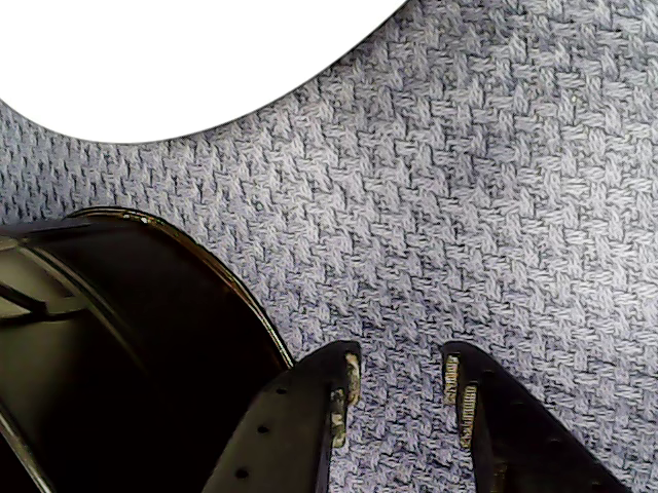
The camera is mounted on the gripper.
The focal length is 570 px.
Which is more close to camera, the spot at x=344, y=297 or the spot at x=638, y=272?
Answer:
the spot at x=638, y=272
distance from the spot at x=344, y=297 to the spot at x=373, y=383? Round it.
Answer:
0.03 m
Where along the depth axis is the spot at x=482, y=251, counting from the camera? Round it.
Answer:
0.14 m
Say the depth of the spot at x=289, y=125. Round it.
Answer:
0.15 m
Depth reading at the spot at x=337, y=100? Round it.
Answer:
0.14 m
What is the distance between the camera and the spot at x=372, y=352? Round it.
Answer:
0.15 m
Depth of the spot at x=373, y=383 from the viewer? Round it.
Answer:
0.16 m
